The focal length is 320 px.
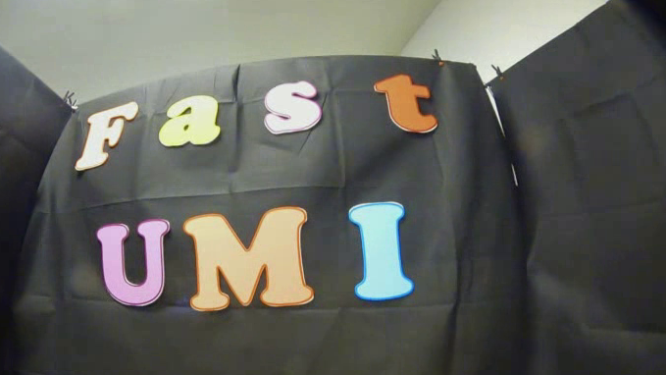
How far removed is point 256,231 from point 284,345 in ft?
1.193

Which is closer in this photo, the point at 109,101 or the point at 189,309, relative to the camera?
the point at 189,309

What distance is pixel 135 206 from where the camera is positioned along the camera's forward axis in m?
0.911

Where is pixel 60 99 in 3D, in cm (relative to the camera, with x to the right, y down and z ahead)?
(-113.9, -58.9, 104.1)

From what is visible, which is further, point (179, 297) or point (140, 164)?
point (140, 164)

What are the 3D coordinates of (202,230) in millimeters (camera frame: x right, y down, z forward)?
(-373, 127, 872)

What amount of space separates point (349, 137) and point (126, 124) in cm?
83.7

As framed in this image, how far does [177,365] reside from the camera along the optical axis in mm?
698

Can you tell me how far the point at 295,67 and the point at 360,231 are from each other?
0.740m

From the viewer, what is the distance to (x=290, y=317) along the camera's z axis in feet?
2.538

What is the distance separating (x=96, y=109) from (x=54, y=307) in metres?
0.967

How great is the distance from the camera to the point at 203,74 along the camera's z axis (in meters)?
1.165

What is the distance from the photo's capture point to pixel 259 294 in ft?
2.626

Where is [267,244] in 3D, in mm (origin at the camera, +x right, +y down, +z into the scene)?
(-178, 175, 856)

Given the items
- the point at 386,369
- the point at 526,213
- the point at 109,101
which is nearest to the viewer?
the point at 386,369

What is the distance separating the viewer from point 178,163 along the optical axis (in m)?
0.976

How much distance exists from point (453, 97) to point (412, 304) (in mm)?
800

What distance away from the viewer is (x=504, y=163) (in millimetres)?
963

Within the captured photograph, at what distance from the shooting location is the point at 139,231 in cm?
86.6

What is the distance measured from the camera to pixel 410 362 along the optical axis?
2.358 feet

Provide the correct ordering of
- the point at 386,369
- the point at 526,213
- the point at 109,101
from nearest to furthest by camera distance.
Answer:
the point at 386,369, the point at 526,213, the point at 109,101

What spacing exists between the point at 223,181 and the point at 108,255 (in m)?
0.470

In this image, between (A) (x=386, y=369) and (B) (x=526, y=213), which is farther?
(B) (x=526, y=213)
